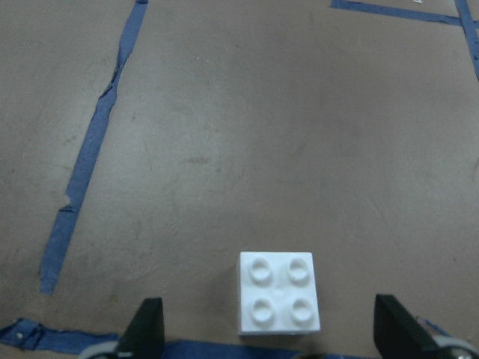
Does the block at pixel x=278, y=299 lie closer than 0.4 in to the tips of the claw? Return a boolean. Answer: False
